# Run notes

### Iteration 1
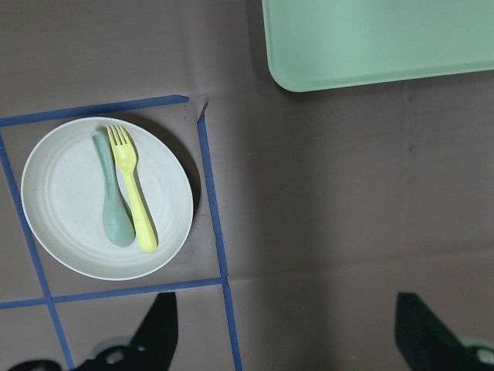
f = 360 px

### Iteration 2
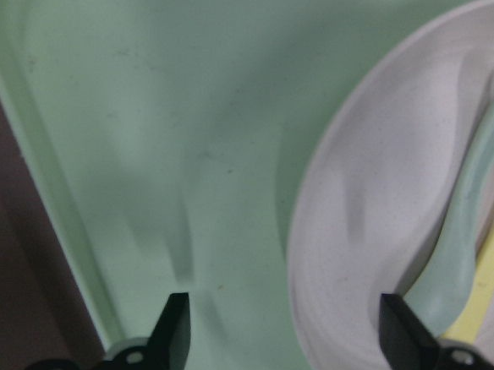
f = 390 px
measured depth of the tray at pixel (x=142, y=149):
0.167m
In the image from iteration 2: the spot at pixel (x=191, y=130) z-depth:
0.170m
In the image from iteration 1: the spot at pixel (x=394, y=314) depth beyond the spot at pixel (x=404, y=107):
0.073m
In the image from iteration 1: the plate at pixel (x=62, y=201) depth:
0.438m
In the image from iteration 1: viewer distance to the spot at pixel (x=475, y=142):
0.422m
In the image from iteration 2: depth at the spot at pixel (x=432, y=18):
0.178m
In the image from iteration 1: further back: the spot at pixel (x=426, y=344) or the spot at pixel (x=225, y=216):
the spot at pixel (x=225, y=216)
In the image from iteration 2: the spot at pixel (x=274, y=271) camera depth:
0.198m
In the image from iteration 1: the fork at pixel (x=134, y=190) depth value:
0.422m
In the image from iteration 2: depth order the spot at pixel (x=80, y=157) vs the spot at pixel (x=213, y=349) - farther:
the spot at pixel (x=213, y=349)
